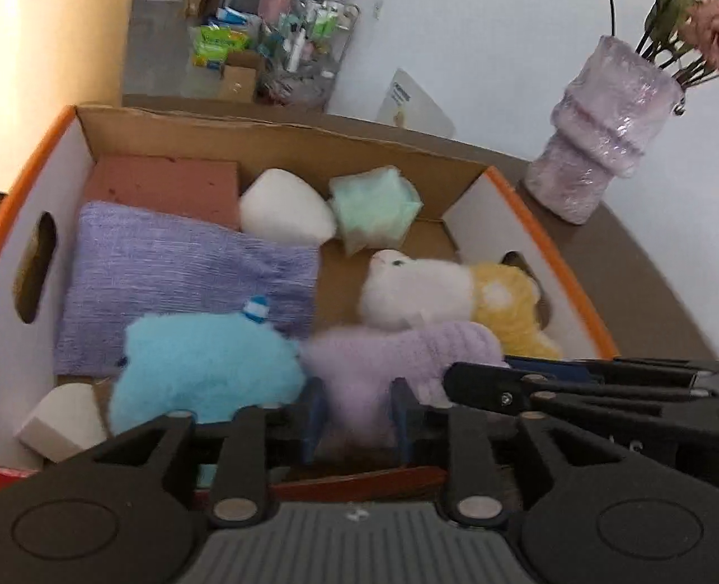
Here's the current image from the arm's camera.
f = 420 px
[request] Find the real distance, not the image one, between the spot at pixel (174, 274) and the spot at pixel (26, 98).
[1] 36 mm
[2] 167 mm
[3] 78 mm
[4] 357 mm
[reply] 2
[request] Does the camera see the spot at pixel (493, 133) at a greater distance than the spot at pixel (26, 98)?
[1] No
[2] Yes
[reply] 2
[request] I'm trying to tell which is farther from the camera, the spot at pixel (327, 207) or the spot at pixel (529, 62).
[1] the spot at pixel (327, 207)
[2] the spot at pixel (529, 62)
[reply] 2
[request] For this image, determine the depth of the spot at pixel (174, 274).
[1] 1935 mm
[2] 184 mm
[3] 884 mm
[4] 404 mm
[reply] 2
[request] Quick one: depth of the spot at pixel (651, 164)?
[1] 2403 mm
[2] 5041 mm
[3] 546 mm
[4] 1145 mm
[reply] 3
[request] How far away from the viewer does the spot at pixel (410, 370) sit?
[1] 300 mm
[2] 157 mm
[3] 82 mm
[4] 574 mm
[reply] 2
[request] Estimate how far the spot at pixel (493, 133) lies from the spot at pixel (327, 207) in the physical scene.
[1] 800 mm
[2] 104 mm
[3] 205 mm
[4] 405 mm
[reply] 1
